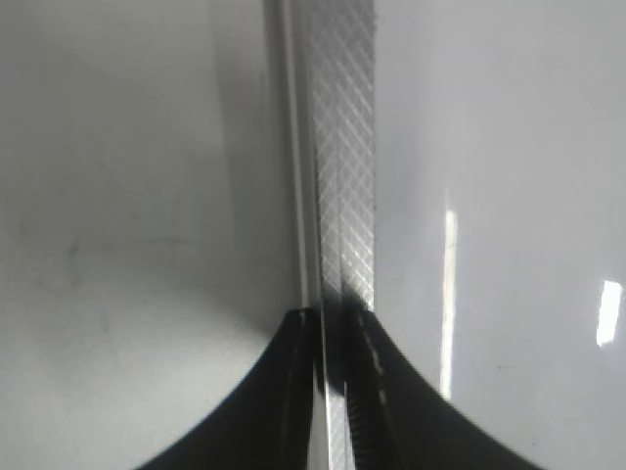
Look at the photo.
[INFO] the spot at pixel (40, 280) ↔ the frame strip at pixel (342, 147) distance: 7.0 cm.
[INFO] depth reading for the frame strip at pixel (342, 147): 10.4 cm.
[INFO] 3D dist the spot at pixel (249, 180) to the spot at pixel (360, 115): 2.8 cm.
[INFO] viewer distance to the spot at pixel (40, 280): 10.1 cm.
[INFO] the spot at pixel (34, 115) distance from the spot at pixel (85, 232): 2.5 cm.
